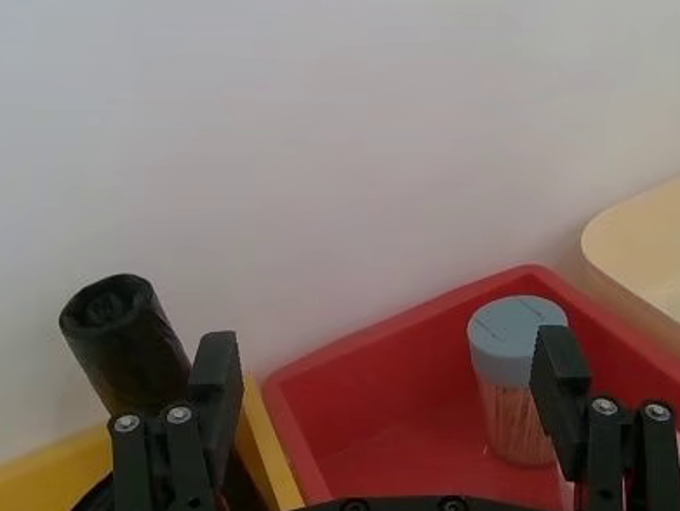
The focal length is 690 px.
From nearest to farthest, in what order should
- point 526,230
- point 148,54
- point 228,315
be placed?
point 148,54, point 228,315, point 526,230

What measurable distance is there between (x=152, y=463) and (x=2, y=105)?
21.8cm

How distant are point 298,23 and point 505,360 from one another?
0.19 meters

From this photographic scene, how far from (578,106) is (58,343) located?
0.32m

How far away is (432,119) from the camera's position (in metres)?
0.38

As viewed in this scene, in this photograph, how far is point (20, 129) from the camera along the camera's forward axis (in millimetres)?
307

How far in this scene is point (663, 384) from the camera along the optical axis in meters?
0.30

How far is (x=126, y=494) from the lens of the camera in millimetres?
138

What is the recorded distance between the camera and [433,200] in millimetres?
398

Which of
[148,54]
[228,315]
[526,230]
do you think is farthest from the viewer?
[526,230]

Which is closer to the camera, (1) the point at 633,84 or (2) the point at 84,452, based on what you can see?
(2) the point at 84,452

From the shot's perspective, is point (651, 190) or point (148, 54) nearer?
point (148, 54)

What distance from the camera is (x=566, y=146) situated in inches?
16.51

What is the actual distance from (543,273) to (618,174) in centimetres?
9.9

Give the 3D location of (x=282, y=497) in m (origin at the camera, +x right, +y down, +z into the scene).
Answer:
(-0.025, 0.108, 0.300)

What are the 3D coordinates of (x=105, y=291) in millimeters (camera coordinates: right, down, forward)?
(-104, 16, 308)

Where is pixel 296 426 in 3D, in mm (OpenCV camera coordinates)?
(-22, 87, 344)

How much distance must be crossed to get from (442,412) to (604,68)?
0.23 m

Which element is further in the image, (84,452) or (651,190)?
(651,190)

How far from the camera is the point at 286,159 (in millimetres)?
358

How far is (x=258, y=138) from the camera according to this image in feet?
1.15

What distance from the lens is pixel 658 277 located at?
0.45 meters

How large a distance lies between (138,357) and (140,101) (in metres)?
0.12
